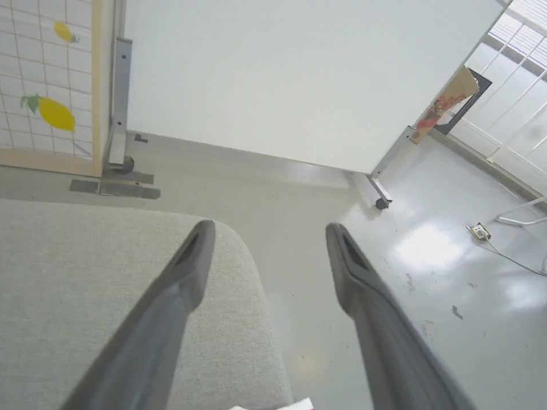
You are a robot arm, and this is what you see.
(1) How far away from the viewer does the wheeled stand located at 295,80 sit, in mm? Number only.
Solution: 973
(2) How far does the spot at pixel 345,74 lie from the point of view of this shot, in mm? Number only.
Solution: 1008
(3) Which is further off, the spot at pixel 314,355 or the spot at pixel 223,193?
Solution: spot at pixel 223,193
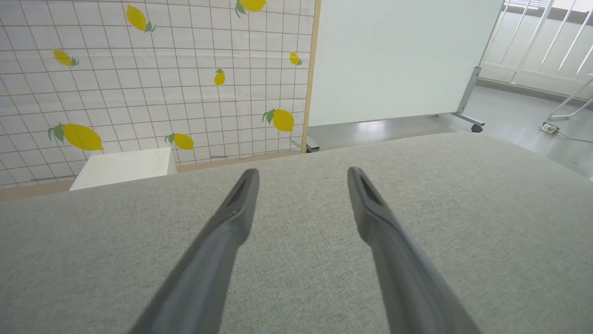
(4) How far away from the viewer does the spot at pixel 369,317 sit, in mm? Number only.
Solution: 140
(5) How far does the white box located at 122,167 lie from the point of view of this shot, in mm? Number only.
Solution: 608
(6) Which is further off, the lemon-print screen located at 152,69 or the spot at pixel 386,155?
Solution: lemon-print screen located at 152,69
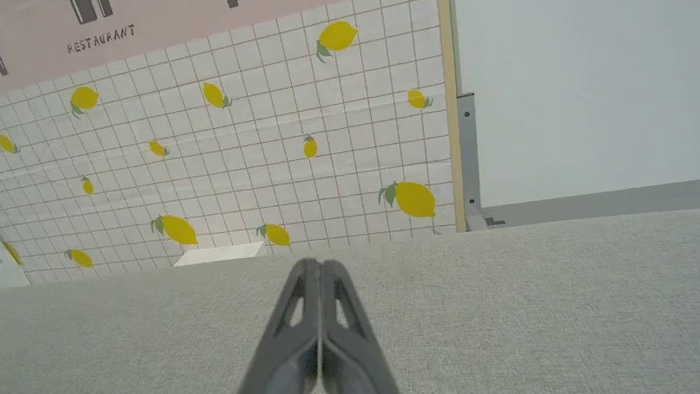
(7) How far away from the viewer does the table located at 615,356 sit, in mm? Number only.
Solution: 264
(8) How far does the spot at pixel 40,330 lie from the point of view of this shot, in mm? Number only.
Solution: 399
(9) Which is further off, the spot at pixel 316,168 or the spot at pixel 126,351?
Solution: spot at pixel 316,168
